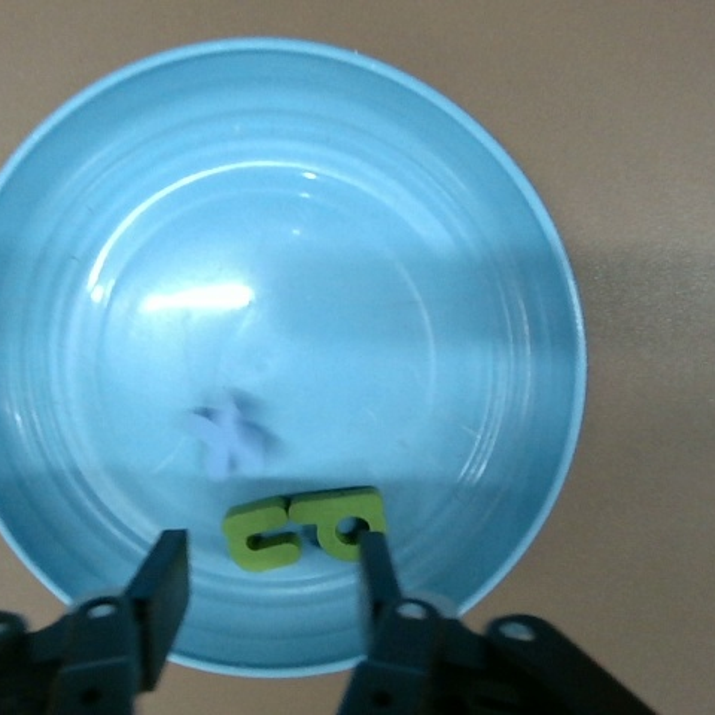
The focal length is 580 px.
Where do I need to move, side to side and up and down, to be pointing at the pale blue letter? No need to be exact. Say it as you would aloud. left: two centimetres, up: three centimetres
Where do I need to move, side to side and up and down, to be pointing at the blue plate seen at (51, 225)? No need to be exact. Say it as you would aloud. left: seven centimetres, up: ten centimetres
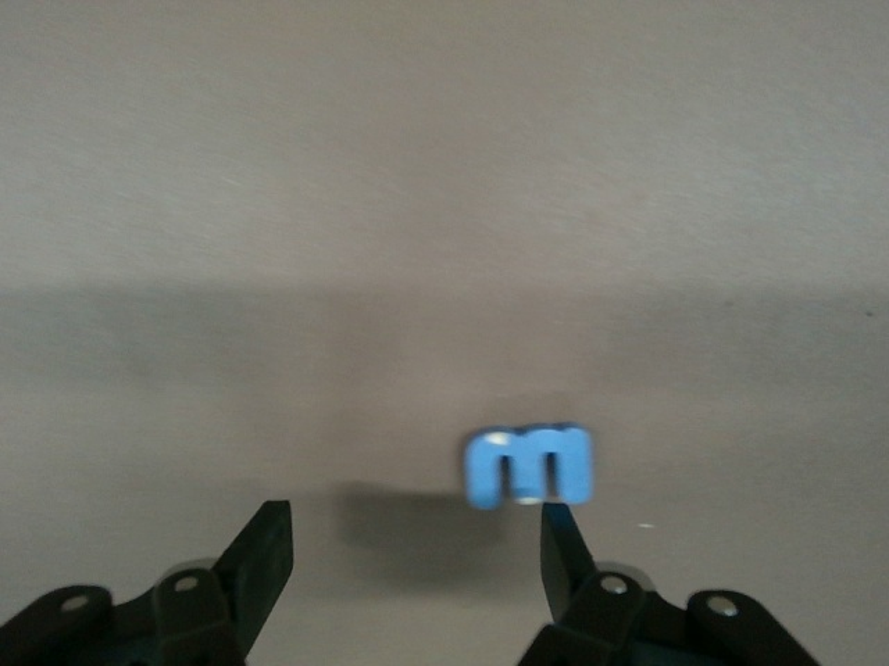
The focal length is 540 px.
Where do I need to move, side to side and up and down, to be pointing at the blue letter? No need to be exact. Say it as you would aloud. right: three centimetres, up: two centimetres
